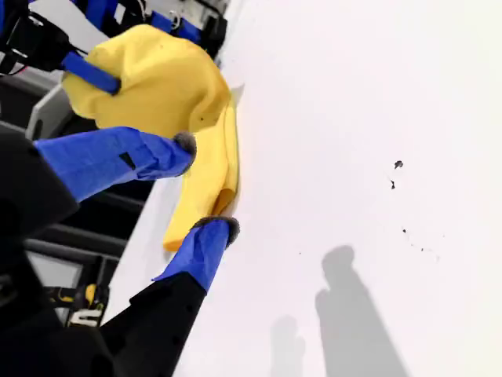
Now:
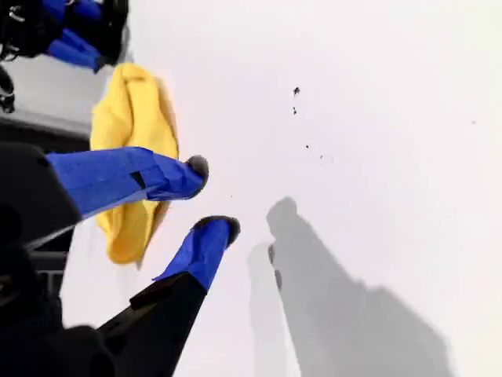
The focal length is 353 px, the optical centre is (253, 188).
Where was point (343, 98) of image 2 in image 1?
[460, 187]
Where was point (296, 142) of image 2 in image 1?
[388, 219]
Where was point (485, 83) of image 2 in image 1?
out of view
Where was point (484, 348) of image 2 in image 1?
out of view
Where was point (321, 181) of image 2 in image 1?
[418, 277]
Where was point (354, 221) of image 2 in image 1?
[458, 341]
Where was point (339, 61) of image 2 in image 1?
[458, 143]
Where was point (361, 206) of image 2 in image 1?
[471, 325]
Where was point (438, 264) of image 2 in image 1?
out of view
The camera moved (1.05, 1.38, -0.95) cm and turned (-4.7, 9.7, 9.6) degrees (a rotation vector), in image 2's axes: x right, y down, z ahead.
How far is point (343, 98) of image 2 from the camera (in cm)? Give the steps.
Match in image 1: (460, 187)
Lens distortion: small
With the camera's turn undone = (460, 187) rotated by (4.7, -9.7, -9.6) degrees = (383, 132)
Parallax in x = 383 - 343 = 40 px
Pixels from centre = 383 - 253 = 130 px
Depth = (focal length · move right - pixels from centre · move ahead) / parallax = (353 · 1.05 - 130 · (-0.95)) / 40 = (370.65 - (-123.5)) / 40 = 494.15 / 40 = 12.4 cm
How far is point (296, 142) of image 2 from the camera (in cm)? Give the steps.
Match in image 1: (388, 219)
Lens distortion: small
With the camera's turn undone = (388, 219) rotated by (4.7, -9.7, -9.6) degrees = (324, 172)
Parallax in y = 172 - 142 = 30 px
Pixels from centre = 172 - 188 = -16 px
Depth = (focal length · move down - pixels from centre · move ahead) / parallax = (353 · 1.38 - (-16) · (-0.95)) / 30 = (487.14 - 15.2) / 30 = 471.94 / 30 = 15.7 cm
